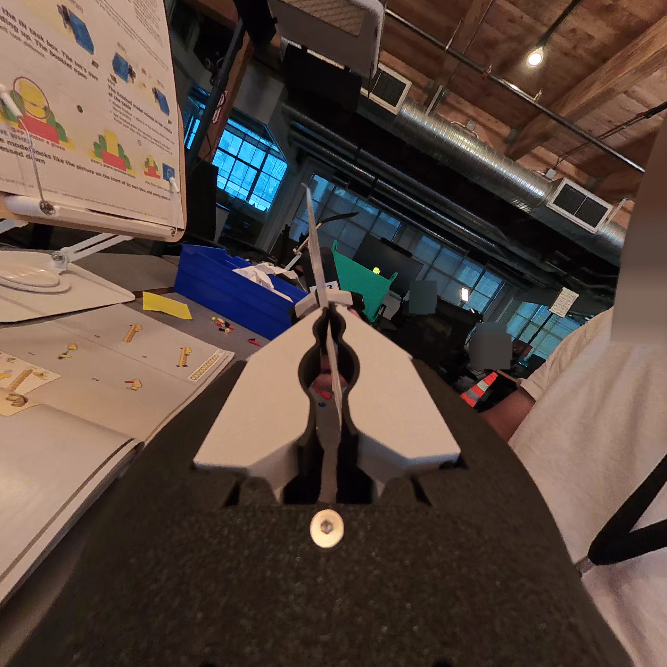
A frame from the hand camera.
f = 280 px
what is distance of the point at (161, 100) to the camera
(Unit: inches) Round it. Maybe 17 inches.
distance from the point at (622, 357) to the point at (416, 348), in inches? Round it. About 45 inches, straight-line.
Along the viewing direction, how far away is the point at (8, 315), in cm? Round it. The point at (8, 315) sits about 30 centimetres away.
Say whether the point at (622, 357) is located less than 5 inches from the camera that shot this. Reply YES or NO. NO
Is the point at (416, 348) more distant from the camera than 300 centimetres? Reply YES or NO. NO
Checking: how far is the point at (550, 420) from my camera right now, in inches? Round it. Approximately 14 inches.
